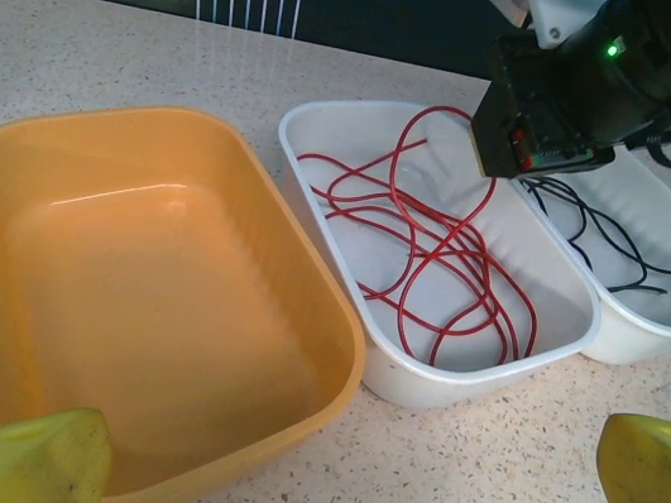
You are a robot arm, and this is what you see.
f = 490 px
If a hook dragged the orange tray at 148,287 horizontally until it lined up with the picture's centre, would it move right or left?

Right

Suppose the lens faces north horizontally: is the orange tray at 148,287 more to the east or west of the image centre?

West

Relative to the white plastic tray at 642,322, is the camera's pointing error a rightward one?

No

